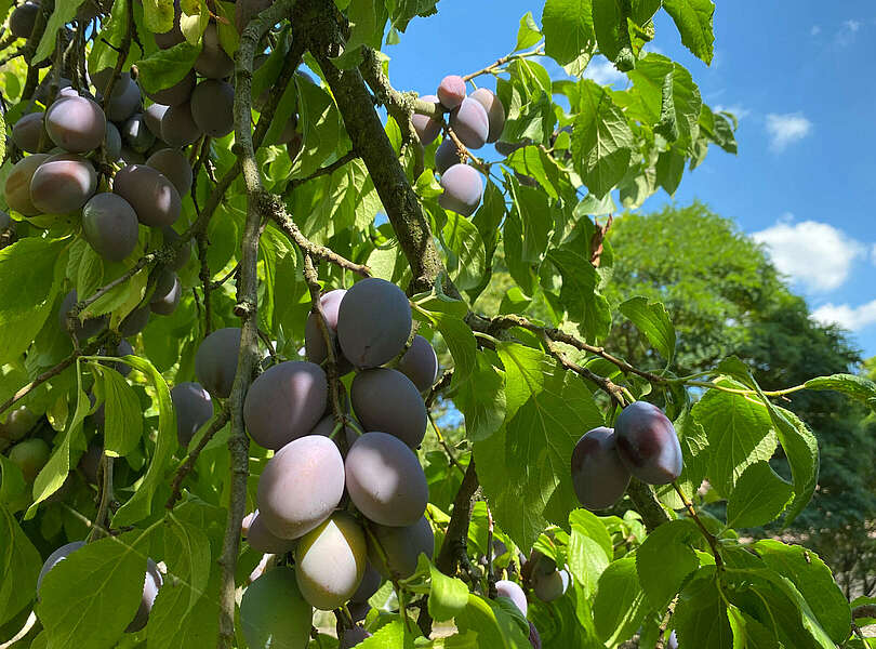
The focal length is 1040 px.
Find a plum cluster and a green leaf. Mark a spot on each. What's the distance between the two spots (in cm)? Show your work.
Plum cluster: at (469, 131), depth ≈ 73.5 cm
Green leaf: at (533, 444), depth ≈ 46.6 cm
Offset in the image plane ≈ 19.1 cm
Depth offset = 73.5 − 46.6 = 26.9 cm
Straight-line distance = √(offset in the image plane² + depth offset²) = √(19.1² + 26.9²) = 33.0 cm
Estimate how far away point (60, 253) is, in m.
0.541
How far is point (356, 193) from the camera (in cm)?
68.2
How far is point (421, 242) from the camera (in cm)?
52.7
